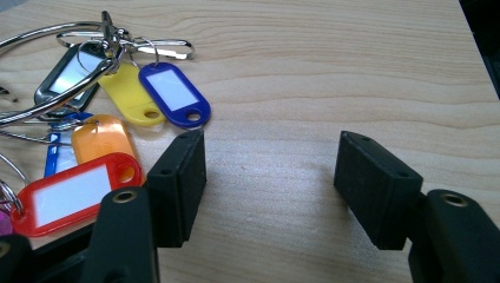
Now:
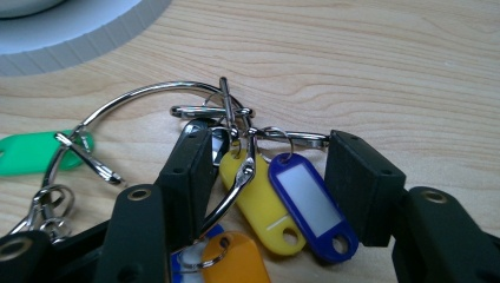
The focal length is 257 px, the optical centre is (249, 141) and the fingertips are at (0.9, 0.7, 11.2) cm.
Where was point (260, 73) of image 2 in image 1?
[145, 14]
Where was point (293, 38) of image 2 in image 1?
out of view
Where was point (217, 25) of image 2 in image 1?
out of view
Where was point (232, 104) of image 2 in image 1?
[110, 29]
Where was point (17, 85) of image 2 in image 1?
out of view
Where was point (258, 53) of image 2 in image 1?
[146, 0]
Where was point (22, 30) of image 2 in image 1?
out of view
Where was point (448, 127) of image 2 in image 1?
[295, 37]
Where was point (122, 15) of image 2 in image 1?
out of view
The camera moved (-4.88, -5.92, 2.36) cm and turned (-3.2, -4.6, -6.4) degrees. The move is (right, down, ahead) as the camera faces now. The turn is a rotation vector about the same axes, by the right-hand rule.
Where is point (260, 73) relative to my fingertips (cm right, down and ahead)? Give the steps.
Match in image 1: (145, 14)
Lens distortion: small
Corrected for the turn = (145, 14) rotated by (3.2, 4.6, 6.4) degrees = (181, -10)
Parallax in y = -10 - 73 = -83 px
Pixels from centre = -10 - 141 = -151 px
Depth = (focal length · move down - pixels from centre · move ahead) / parallax = (257 · (-5.92) - (-151) · 2.36) / (-83) = (-1521.44 - (-356.36)) / (-83) = -1165.08 / (-83) = 14.0 cm
Right of the camera = (x - centre x) · depth / focal length = (260 - 249) · 14.0 / 257 = 0.6 cm
Down from the camera = (y - centre y) · depth / focal length = (73 - 141) · 14.0 / 257 = -3.7 cm
From the fingertips = (right, down, depth) - fingertips = (0.6, -3.7, 14.0) - (0.9, 0.7, 11.2) = (-0.3, -4.4, 2.8) cm
Between the fingers? no
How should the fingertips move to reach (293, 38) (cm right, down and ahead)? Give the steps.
Match in image 1: out of view, so can't triangulate
Depth ≈ 14.9 cm
Right of the camera = (x - centre x) · depth / focal length = (293 - 249) · 14.9 / 257 = 2.6 cm
Down from the camera = (y - centre y) · depth / focal length = (38 - 141) · 14.9 / 257 = -6.0 cm
From the fingertips = (right, down, depth) - fingertips = (2.6, -6.0, 14.9) - (0.9, 0.7, 11.2) = (1.7, -6.7, 3.7) cm
Between the fingers? no
